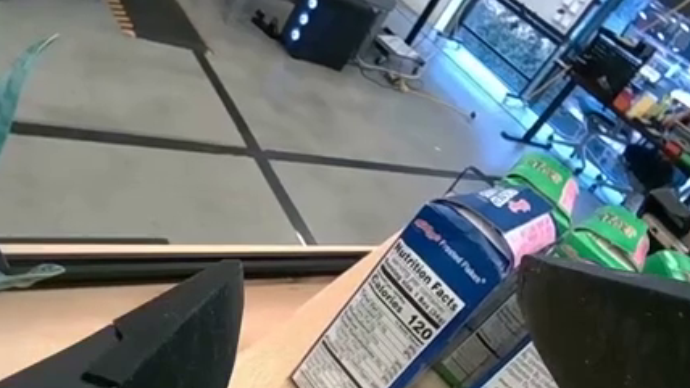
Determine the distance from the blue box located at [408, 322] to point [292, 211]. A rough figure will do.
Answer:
5 ft
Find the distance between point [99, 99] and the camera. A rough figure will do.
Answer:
6 ft
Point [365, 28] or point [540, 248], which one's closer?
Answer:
Point [540, 248]
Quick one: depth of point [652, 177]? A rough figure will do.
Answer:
10 ft
